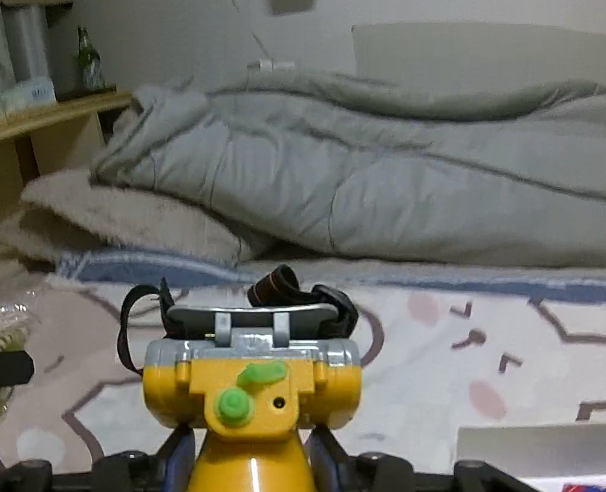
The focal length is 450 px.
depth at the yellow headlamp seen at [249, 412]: 10.8 cm
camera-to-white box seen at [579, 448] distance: 24.4 cm
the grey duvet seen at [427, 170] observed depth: 69.3 cm
